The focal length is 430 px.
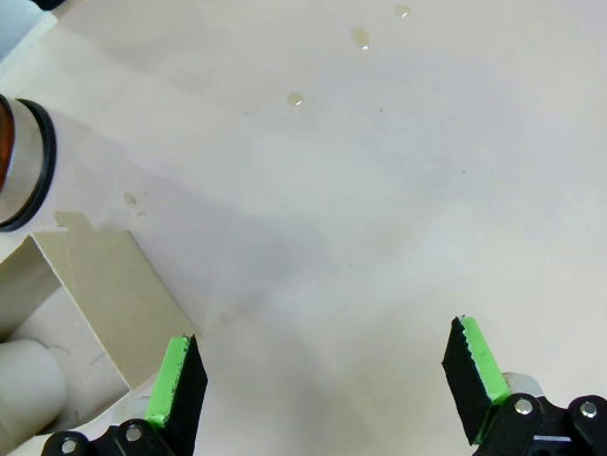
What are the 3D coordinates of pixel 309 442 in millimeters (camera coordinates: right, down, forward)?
(4, 128, 233)

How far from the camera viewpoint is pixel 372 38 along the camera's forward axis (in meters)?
0.27

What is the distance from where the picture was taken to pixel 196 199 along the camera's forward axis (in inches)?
10.10

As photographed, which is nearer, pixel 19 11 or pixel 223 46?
pixel 223 46

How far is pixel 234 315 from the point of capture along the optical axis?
0.806 ft

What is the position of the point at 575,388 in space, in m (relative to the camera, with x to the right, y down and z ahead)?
(0.187, 0.108, 0.235)

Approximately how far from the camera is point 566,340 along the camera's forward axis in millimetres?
240

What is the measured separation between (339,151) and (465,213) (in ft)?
0.29

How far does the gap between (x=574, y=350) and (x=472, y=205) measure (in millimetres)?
124

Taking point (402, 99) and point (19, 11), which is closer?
point (402, 99)

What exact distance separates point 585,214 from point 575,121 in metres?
0.07

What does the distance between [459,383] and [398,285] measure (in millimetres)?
129

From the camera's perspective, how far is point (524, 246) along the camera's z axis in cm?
25.0

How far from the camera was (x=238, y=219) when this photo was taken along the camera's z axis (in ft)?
0.83

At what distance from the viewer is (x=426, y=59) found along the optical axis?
0.888 feet

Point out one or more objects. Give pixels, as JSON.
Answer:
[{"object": "carrier", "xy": [100, 286]}, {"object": "white cylinder", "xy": [22, 379]}]

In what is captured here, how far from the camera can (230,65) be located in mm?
271
